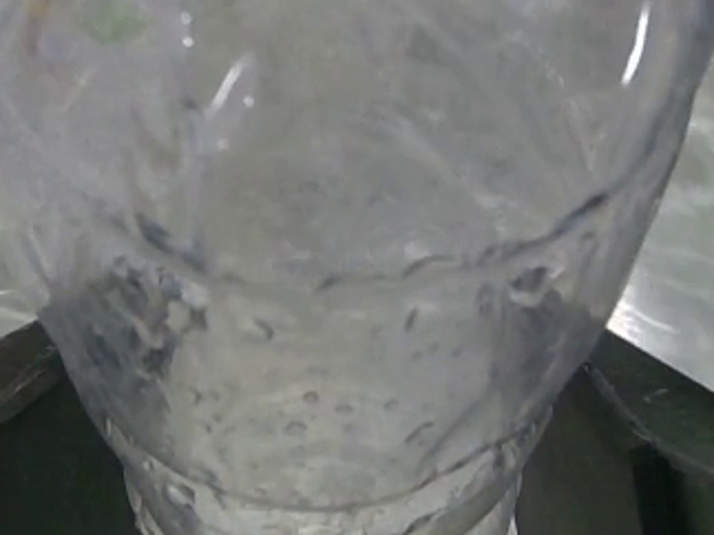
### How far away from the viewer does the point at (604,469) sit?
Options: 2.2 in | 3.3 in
3.3 in

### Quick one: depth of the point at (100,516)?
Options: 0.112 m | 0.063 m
0.112 m

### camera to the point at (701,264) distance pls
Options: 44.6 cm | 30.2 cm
30.2 cm

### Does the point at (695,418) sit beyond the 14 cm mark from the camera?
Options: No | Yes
No

